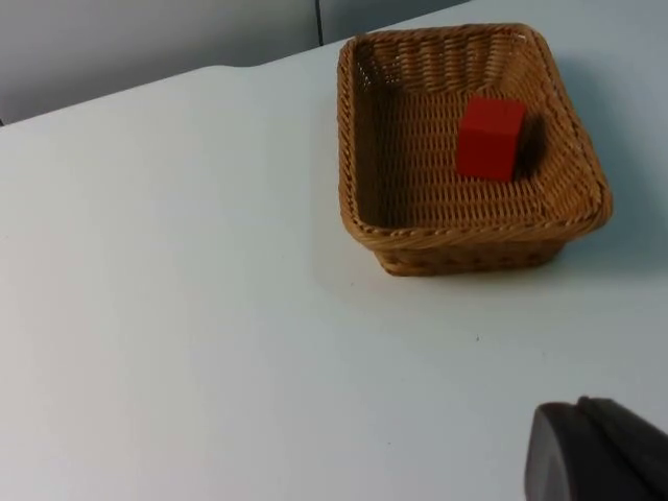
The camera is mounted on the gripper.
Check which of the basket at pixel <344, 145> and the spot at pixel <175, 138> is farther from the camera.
spot at pixel <175, 138>
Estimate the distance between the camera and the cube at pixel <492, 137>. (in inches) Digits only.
21.9
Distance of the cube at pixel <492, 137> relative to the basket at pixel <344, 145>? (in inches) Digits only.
5.1
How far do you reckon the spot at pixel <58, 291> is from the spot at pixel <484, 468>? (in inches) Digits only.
14.5
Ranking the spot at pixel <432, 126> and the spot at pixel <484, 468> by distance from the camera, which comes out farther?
spot at pixel <432, 126>
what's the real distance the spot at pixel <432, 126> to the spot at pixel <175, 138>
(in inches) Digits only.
10.5
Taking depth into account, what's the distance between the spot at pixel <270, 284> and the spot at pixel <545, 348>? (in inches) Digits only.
8.7
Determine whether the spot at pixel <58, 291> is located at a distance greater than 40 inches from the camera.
no
